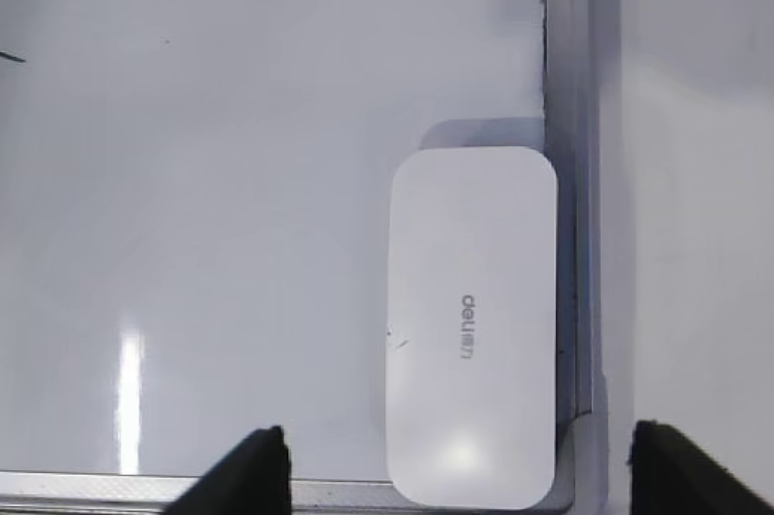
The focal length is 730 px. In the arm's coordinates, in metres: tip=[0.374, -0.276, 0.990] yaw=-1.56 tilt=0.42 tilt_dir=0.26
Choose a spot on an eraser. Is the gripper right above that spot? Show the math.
Eraser: at (472, 324)
Where the gripper would land: (491, 384)
Error right in the picture ≈ -0.007 m
Error up in the picture ≈ 0.022 m
Picture right, in the arm's axes = (cos(yaw), sin(yaw)) = (cos(-1.56), sin(-1.56)) = (0.011, -1.000)
Picture up, in the arm's axes = (-sin(yaw), cos(yaw)) = (1.000, 0.011)
Move = error right × picture right + error up × picture up = -0.007 × (0.011, -1.000) + 0.022 × (1.000, 0.011) = (0.022, 0.007) m
New position = tip + move = (0.374, -0.276) + (0.022, 0.007) = (0.396, -0.269) m
Distance to move = √(0.022² + 0.007²) = 0.023 m
Lined up (within 0.02 m)? 0.023 ≥ 0.02, so no
